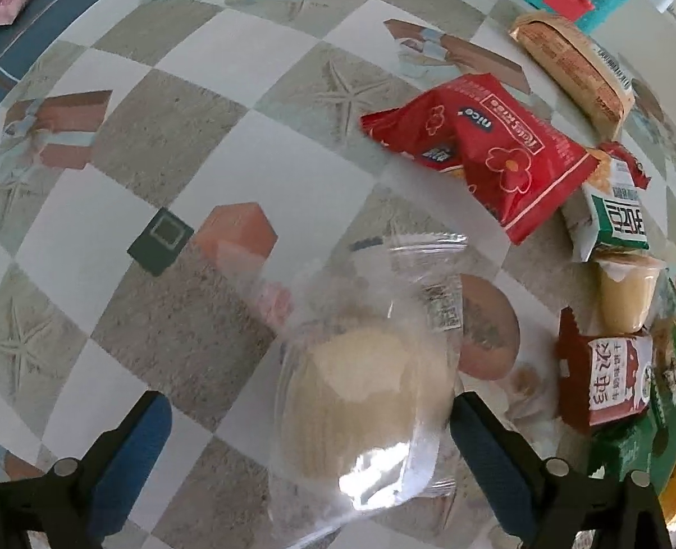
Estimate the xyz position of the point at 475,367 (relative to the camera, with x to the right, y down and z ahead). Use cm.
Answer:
(5.8, 3.8, 13.3)

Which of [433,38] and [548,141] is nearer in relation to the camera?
[548,141]

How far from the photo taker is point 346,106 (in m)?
0.15

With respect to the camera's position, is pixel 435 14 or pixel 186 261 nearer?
pixel 186 261

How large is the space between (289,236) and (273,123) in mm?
54

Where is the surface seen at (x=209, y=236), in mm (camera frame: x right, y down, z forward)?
(-50, -16, 128)

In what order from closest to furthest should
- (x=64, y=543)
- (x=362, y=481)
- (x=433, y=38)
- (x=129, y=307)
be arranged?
(x=64, y=543), (x=362, y=481), (x=129, y=307), (x=433, y=38)

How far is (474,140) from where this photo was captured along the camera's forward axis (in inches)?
4.13

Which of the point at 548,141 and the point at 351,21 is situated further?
the point at 351,21

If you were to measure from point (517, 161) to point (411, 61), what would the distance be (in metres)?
0.10

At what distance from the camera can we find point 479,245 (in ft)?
0.47

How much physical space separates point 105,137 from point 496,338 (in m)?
0.20

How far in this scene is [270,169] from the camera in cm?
13.6

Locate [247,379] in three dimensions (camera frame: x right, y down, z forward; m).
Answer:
(-0.033, 0.039, 0.120)

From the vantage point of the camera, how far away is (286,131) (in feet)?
0.46

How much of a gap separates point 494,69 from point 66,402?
0.28 meters

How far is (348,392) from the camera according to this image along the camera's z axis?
0.09 meters

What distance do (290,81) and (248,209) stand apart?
70 millimetres

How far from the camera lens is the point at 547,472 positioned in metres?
0.06

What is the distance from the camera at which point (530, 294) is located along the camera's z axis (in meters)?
0.14

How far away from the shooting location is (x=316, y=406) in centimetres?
9.5

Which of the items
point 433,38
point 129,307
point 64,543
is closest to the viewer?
point 64,543

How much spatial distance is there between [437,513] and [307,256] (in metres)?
0.12
